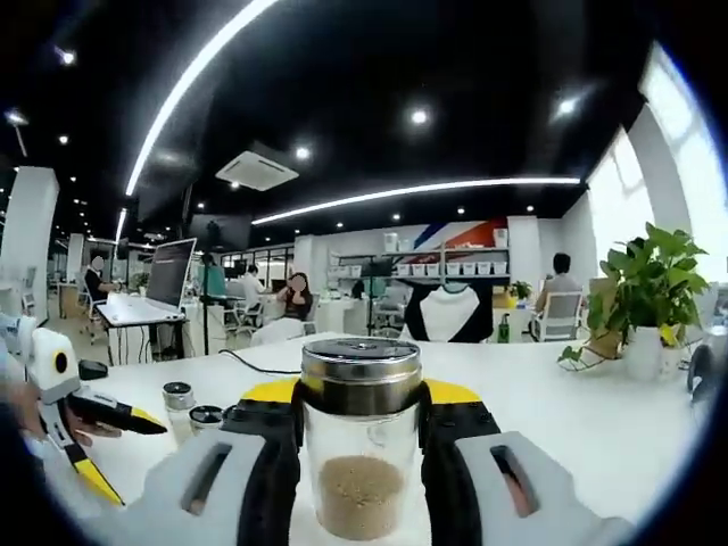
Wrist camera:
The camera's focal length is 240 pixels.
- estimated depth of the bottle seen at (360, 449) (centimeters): 8
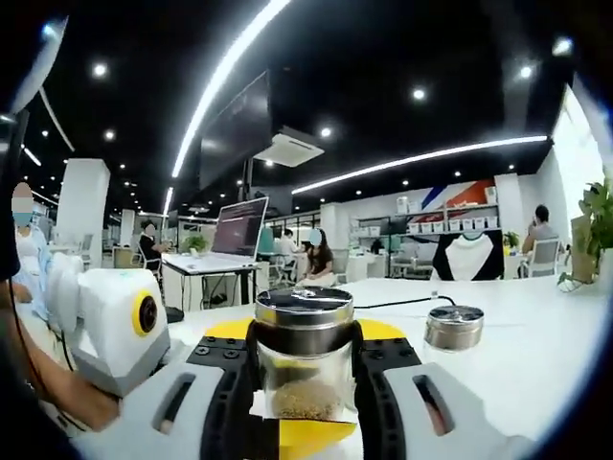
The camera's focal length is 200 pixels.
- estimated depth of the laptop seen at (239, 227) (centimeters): 77
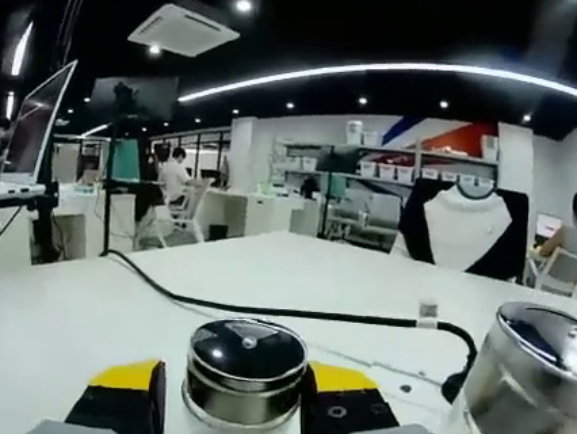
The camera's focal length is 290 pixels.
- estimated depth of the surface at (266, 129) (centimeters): 553
